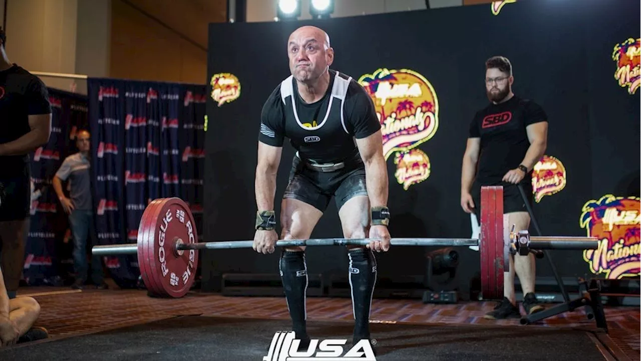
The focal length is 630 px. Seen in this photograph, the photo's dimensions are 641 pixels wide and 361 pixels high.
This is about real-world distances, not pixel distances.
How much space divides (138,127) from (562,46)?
12.6 ft

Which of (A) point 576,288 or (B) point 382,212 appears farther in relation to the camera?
(A) point 576,288

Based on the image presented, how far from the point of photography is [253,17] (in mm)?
6512

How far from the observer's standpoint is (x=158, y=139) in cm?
607

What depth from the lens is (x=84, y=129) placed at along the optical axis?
6363 mm

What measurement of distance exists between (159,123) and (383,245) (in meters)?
4.15

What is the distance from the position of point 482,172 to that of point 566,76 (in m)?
1.53

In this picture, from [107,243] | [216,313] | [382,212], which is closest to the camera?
[382,212]

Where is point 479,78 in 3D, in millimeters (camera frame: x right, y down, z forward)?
(1299, -830, 5168)

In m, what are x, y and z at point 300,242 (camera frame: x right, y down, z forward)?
(-0.08, 0.24, 2.50)

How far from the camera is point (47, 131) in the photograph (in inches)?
121

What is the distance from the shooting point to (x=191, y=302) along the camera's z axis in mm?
4844

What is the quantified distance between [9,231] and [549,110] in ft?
12.9

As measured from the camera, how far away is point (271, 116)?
2.68 m

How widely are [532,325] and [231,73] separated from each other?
341cm

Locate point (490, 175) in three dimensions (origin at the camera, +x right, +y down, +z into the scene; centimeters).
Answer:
(106, -3, 396)

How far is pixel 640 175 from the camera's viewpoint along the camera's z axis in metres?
4.78

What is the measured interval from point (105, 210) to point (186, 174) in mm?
823

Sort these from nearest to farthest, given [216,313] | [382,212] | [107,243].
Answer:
[382,212], [216,313], [107,243]

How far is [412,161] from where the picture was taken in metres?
5.27

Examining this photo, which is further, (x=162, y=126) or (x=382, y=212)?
(x=162, y=126)

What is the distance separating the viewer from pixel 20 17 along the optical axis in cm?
720
